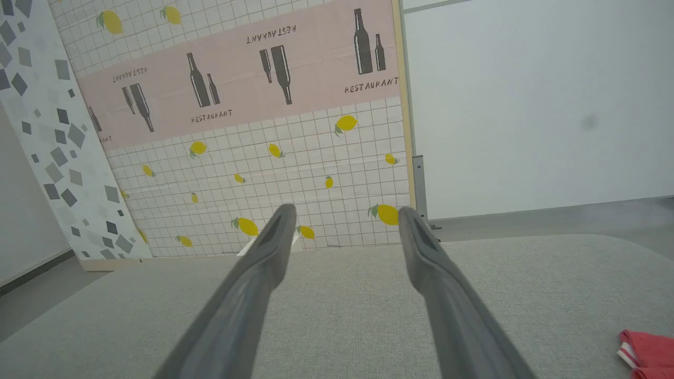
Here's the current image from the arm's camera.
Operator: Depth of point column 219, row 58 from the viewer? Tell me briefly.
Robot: Around 87.4 cm.
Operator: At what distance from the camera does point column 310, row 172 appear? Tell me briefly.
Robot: Point column 310, row 172 sits about 95.6 cm away.
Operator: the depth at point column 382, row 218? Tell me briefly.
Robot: That's 96.1 cm.
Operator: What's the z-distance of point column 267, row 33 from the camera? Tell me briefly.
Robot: 82.2 cm or so.
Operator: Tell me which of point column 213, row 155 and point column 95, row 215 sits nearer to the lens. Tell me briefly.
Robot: That's point column 213, row 155.
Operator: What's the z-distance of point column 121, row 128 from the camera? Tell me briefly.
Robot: Estimated at 103.3 cm.
